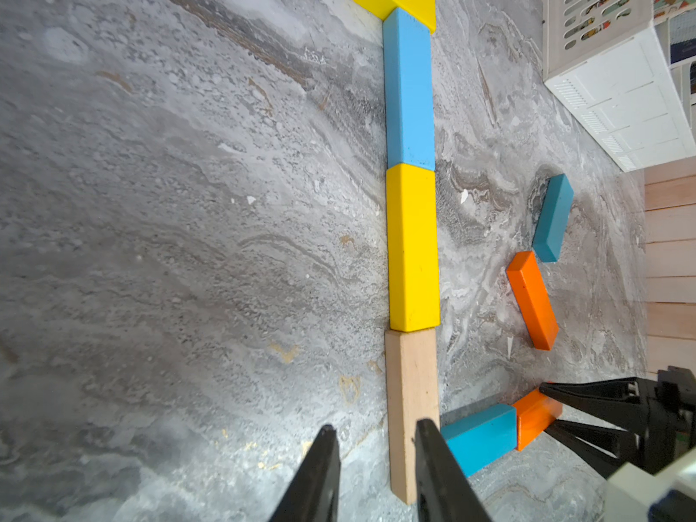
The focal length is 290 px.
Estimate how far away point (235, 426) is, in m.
0.122
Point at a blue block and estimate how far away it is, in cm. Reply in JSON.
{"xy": [406, 37], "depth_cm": 17.1}
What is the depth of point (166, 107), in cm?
11.1
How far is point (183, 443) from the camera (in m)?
0.110
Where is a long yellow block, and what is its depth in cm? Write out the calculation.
Location: (409, 182)
Opposite edges: (388, 248), (437, 246)
Apparent span = sqrt((437 - 388)^2 + (248 - 246)^2) = 49 px
True span ≈ 3.1 cm
Depth = focal length * true span / apparent span = 290 * 3.1 / 49 = 18.3 cm
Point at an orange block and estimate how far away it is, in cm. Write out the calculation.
Location: (522, 270)
Opposite edges: (517, 253), (549, 349)
Apparent span = sqrt((549 - 517)^2 + (349 - 253)^2) = 101 px
True span ≈ 9.2 cm
Depth = focal length * true span / apparent span = 290 * 9.2 / 101 = 26.4 cm
